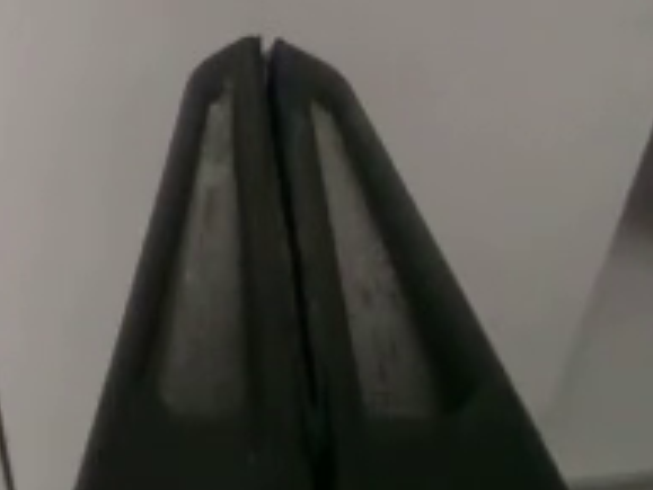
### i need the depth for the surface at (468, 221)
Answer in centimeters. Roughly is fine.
42 cm or so.

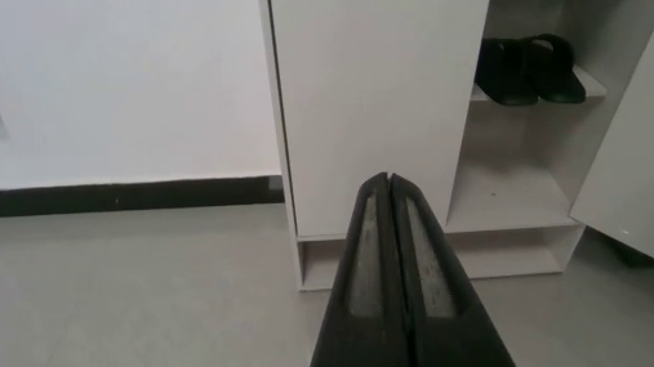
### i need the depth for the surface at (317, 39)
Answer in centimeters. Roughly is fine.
50 cm or so.

